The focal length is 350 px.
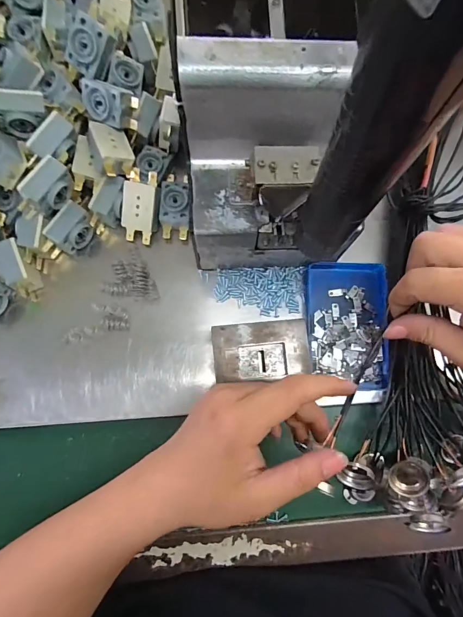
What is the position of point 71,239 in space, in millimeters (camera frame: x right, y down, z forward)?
(-132, -55, 312)

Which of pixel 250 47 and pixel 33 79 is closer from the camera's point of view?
pixel 250 47

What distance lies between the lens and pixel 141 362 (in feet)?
1.008

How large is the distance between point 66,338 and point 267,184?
0.202 m

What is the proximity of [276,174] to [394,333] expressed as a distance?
0.133 m

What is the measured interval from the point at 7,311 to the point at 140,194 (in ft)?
0.495

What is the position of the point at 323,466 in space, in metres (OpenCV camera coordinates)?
(0.055, 0.094, 0.196)

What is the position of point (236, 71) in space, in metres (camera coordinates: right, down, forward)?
(0.003, -0.124, 0.205)

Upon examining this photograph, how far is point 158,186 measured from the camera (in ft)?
1.069

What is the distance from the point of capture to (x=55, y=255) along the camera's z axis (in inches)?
12.81

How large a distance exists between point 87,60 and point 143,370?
0.844 ft

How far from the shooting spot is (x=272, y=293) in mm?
320

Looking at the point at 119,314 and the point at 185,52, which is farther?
the point at 119,314

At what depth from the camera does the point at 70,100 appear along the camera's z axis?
12.50 inches

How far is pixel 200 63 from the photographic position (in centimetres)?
20.3

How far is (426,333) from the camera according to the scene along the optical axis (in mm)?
231

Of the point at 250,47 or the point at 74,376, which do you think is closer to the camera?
the point at 250,47

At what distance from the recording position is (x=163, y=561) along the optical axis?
0.951 feet

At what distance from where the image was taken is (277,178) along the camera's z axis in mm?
235

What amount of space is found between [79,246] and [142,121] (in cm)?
12.2

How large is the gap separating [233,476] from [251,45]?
9.42 inches
